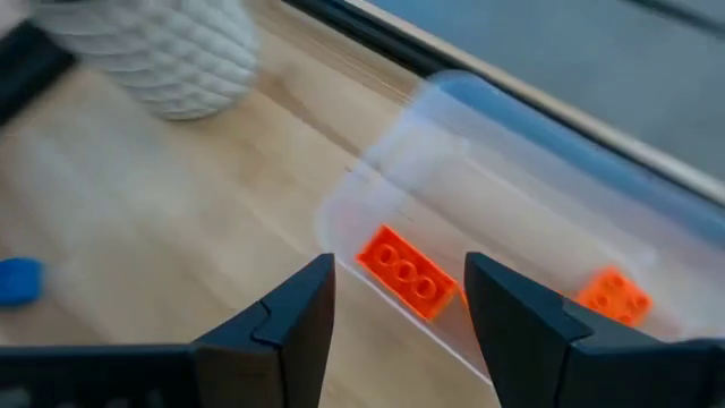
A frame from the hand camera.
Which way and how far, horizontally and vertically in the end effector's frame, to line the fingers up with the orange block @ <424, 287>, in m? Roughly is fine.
0.03 metres right, then 0.08 metres down
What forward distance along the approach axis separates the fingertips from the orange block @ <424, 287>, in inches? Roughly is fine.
5 inches
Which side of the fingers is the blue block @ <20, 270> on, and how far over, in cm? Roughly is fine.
29 centimetres left
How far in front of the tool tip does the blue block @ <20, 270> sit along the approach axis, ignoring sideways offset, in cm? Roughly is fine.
16 centimetres
